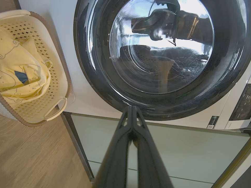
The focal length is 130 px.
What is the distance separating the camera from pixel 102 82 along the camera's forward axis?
1.478 feet

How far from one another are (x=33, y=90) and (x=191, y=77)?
1.619ft

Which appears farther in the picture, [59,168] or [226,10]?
[59,168]

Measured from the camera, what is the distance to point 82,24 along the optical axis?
369 mm

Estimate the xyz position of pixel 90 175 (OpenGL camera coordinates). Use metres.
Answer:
(-0.284, -0.669, -1.057)

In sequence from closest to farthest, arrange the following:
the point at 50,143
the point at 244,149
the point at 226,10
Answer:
the point at 226,10 < the point at 244,149 < the point at 50,143

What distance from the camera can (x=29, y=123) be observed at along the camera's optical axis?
0.361 metres

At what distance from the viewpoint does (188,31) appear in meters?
0.351

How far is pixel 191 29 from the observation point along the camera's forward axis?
0.343 metres

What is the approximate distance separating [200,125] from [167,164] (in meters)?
0.315

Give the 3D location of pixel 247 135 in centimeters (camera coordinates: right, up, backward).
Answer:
(45.8, -15.7, -44.7)

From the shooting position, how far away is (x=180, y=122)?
0.493 m

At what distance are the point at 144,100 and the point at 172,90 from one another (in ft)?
0.341

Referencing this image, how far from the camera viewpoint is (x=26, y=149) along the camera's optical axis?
0.518 m

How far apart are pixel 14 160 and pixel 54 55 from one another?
1.357 feet

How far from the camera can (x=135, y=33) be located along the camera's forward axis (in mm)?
393

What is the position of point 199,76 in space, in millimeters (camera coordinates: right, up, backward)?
(234, 56, -392)

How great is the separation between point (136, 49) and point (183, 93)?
0.218 metres

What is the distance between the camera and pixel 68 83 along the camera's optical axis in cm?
51.6

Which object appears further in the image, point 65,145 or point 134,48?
point 65,145

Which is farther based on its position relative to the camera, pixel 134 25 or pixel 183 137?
pixel 183 137

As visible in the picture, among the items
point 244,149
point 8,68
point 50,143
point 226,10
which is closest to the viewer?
point 226,10

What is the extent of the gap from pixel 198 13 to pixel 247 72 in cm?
22.4
